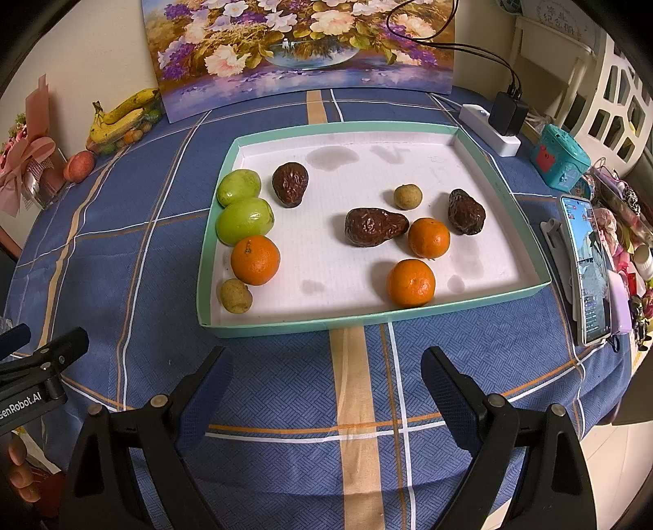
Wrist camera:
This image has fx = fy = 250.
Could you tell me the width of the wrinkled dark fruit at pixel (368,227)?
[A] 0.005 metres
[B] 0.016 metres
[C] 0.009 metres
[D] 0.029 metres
D
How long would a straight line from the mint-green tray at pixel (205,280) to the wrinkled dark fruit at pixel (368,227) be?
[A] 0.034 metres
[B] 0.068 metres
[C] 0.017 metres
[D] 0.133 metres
D
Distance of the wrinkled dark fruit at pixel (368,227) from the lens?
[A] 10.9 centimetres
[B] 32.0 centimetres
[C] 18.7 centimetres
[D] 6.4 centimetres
C
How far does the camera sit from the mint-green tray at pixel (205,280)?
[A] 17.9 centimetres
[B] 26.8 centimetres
A
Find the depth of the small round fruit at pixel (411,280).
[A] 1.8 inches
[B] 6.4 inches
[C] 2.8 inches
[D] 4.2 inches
B
